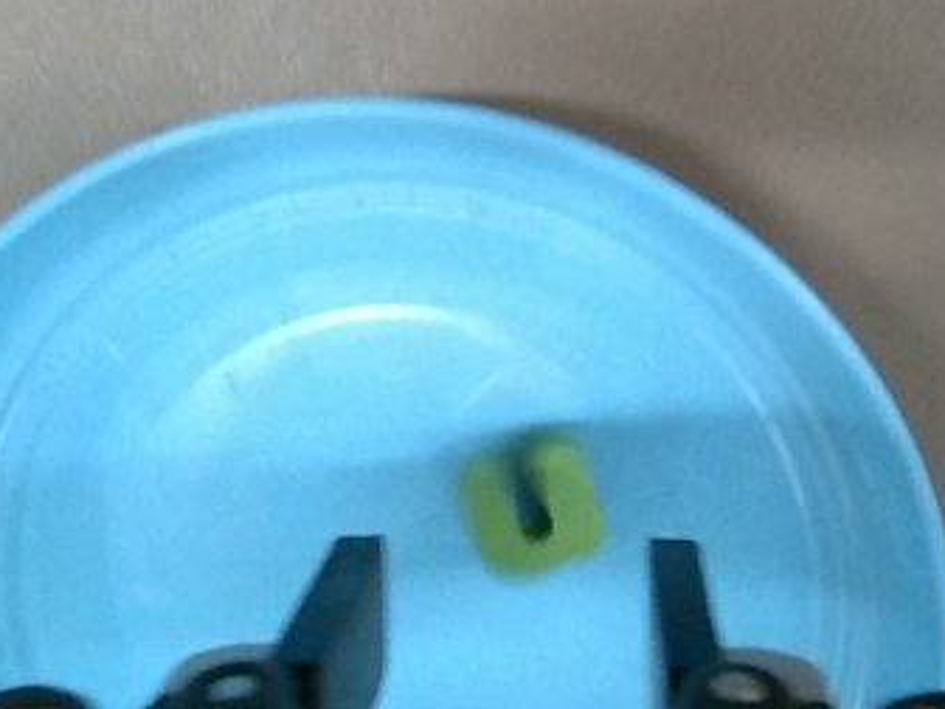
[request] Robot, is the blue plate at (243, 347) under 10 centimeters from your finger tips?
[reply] yes
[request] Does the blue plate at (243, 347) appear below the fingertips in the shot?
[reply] no
